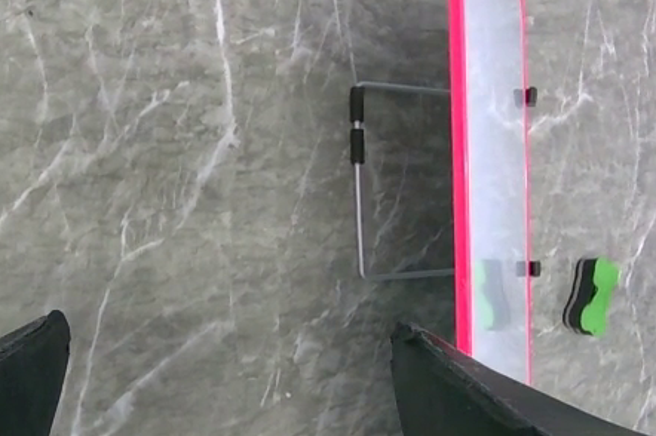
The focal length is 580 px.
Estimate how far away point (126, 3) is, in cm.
36.9
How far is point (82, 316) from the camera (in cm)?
35.9
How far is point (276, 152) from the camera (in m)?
0.418
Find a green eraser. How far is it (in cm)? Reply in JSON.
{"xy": [597, 275], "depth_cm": 54.8}
